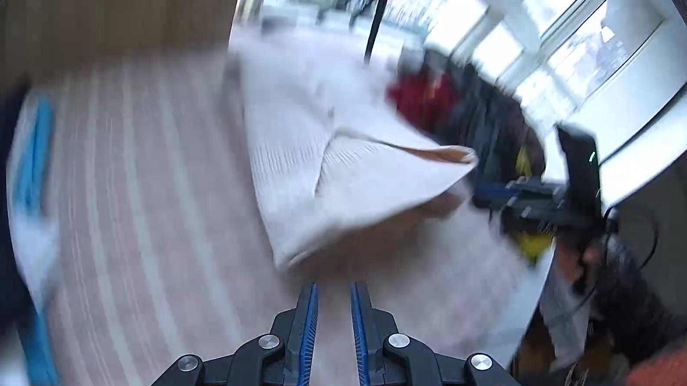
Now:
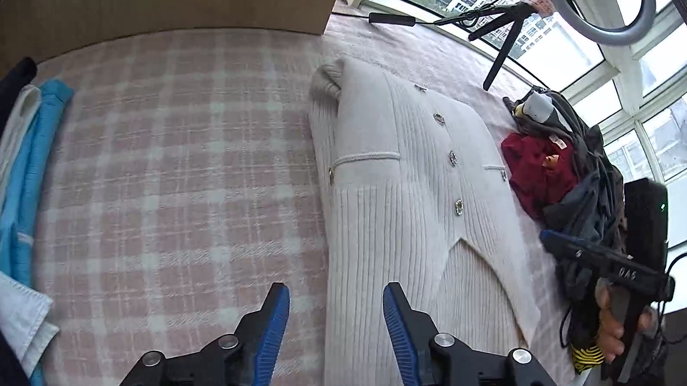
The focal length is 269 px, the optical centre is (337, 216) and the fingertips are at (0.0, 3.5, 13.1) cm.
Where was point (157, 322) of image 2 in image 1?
[164, 316]
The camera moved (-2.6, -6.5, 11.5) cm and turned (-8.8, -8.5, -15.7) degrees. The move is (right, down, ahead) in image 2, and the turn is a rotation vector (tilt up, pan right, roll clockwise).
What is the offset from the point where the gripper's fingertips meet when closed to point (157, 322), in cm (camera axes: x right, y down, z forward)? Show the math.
Same point in image 1: (164, 316)
Lens distortion: too large to triangulate
Depth by eye: about 12.9 cm
Right of the camera: about -11.2 cm
Down from the camera: about 6.5 cm
Offset = (right, down, depth) - fingertips = (-11.2, 6.5, 12.9) - (0.0, 3.5, 13.1) = (-11.2, 3.0, -0.2) cm
Is that point where the fingertips would close? no
